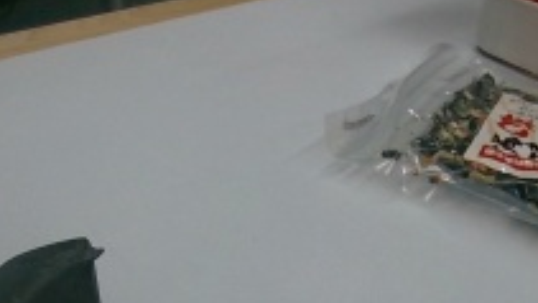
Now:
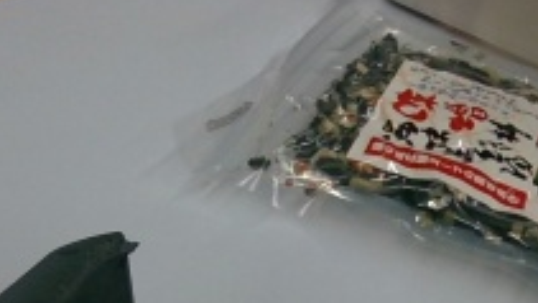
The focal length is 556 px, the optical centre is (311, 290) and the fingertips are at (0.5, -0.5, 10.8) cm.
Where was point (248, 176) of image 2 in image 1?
[383, 163]
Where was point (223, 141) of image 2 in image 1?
[356, 139]
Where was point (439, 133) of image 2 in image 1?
out of view
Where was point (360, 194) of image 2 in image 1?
[478, 186]
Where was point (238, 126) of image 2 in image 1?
[366, 130]
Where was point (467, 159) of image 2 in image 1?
out of view
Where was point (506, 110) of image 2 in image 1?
out of view
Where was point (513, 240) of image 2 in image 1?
out of view
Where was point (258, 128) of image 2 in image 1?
[386, 131]
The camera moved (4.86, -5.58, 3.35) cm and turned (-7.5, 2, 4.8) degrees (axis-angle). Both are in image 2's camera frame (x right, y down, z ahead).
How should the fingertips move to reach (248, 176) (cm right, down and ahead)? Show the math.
In image 1: (383, 163)
Lens distortion: small
Without the rotation = (383, 163) rotated by (7.5, -2, -4.8) degrees = (351, 79)
Disparity in x = 351 - 248 = 103 px
Pixels from centre = 351 - 311 = 40 px
Depth = (focal length × move right - pixels from centre × move ahead) / disparity = (556 × 4.86 - 40 × 3.35) / 103 = (2702.16 - 134) / 103 = 2568.16 / 103 = 24.9 cm
Right of the camera = (x - centre x) × depth / focal length = (248 - 311) × 24.9 / 556 = -2.8 cm
Down from the camera = (y - centre y) × depth / focal length = (176 - 290) × 24.9 / 556 = -5.1 cm
From the fingertips = (right, down, depth) - fingertips = (-2.8, -5.1, 24.9) - (0.5, -0.5, 10.8) = (-3.3, -4.6, 14.1) cm
Would the fingertips close on that exact spot? no
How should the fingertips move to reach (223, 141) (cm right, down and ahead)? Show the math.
In image 1: (356, 139)
Lens distortion: small
Without the rotation = (356, 139) rotated by (7.5, -2, -4.8) degrees = (322, 55)
Disparity in x = 322 - 223 = 99 px
Pixels from centre = 322 - 311 = 11 px
Depth = (focal length × move right - pixels from centre × move ahead) / disparity = (556 × 4.86 - 11 × 3.35) / 99 = (2702.16 - 36.85) / 99 = 2665.31 / 99 = 26.9 cm
Right of the camera = (x - centre x) × depth / focal length = (223 - 311) × 26.9 / 556 = -4.3 cm
Down from the camera = (y - centre y) × depth / focal length = (141 - 290) × 26.9 / 556 = -7.2 cm
From the fingertips = (right, down, depth) - fingertips = (-4.3, -7.2, 26.9) - (0.5, -0.5, 10.8) = (-4.8, -6.7, 16.1) cm
Would the fingertips close on that exact spot? no
